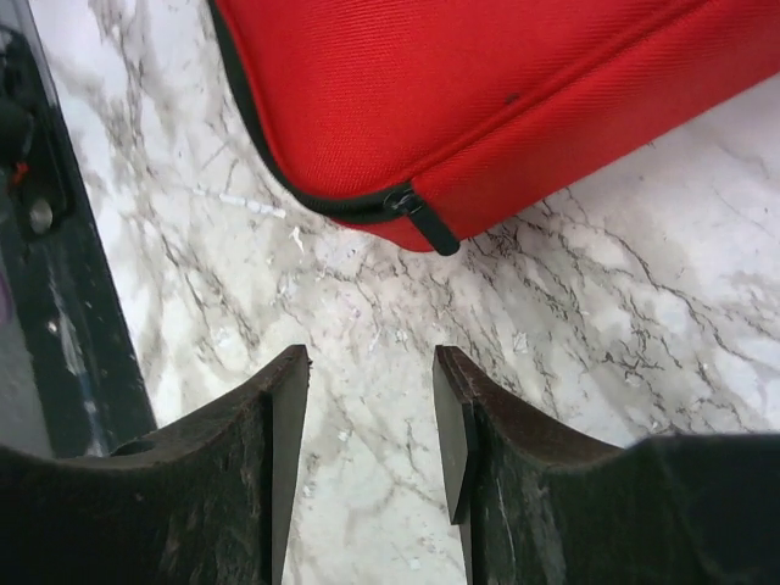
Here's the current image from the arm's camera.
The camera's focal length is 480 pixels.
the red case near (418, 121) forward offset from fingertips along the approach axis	9 centimetres
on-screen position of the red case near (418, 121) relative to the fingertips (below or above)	above
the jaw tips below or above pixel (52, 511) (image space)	above
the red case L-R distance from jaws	right: 2 centimetres
